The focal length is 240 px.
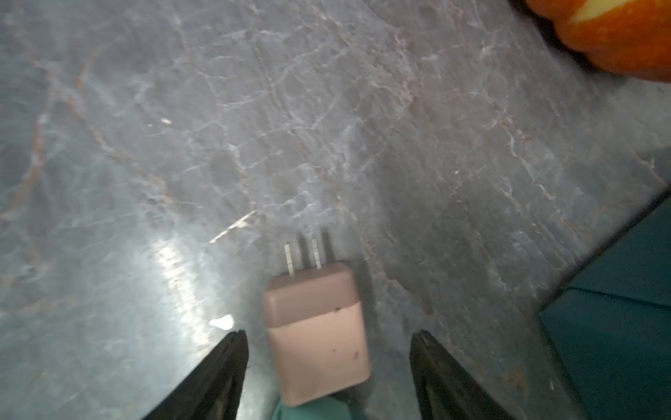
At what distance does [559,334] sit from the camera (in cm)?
13.4

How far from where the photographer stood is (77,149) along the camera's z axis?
111 mm

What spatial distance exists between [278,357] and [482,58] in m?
0.20

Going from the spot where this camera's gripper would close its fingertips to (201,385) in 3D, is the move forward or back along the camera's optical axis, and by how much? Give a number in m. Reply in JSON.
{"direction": "back", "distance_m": 0.029}

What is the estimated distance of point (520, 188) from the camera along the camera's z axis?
150 mm

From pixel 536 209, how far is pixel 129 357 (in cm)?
24.0

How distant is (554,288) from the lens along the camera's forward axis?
0.490 feet

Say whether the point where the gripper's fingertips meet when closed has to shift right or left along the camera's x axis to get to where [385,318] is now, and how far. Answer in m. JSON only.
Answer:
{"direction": "right", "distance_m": 0.031}

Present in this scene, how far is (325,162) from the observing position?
0.428ft

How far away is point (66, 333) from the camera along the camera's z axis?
4.17 inches

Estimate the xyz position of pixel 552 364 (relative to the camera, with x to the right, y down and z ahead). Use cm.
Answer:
(13.9, 9.0, 14.6)

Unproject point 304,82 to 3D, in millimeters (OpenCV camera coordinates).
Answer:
(-14, -66, 132)

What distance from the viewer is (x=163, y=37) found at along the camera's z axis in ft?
0.40

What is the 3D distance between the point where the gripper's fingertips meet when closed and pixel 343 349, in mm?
10

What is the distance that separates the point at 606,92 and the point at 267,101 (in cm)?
23.6

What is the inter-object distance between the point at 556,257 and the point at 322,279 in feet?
0.52

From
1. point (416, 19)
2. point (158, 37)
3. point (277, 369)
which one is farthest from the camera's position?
point (416, 19)

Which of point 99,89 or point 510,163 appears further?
point 510,163

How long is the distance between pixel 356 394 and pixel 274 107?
0.494 ft

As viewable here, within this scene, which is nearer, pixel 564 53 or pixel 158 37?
pixel 158 37

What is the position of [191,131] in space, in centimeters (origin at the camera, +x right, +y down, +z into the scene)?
(-7.0, -3.7, 12.0)

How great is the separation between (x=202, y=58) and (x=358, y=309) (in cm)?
14.1

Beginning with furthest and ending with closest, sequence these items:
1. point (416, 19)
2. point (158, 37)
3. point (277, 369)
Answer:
point (416, 19)
point (158, 37)
point (277, 369)

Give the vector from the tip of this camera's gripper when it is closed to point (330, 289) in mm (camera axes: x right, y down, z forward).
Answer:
(0, -18, 6)

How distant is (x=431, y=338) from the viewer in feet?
0.29

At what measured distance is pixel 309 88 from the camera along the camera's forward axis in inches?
5.19

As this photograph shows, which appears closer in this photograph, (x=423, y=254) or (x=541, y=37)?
(x=423, y=254)
